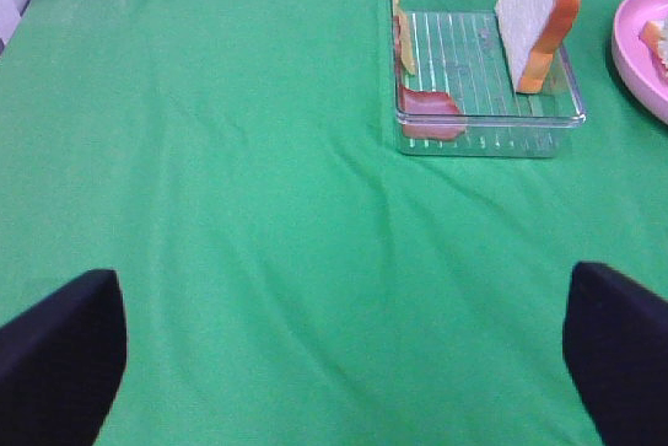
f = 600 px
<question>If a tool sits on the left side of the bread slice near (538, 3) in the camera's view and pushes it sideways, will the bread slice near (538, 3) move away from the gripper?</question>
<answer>Yes.</answer>
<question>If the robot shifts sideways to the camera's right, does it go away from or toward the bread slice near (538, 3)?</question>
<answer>Toward.</answer>
